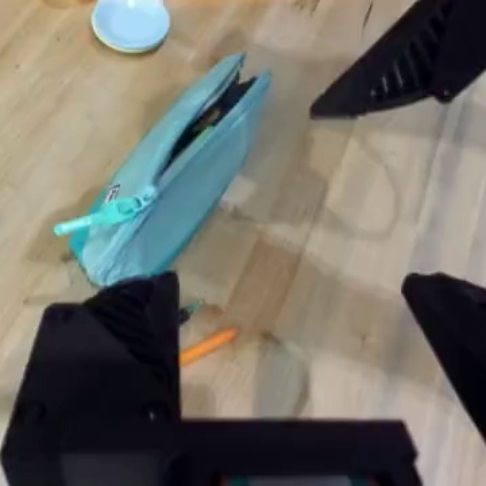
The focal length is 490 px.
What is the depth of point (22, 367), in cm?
37.9
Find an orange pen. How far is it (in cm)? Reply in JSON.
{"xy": [207, 347], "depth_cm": 39.6}
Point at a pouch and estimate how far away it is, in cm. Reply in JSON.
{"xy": [178, 170], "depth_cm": 35.6}
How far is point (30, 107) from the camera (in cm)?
46.9
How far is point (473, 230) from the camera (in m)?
0.482
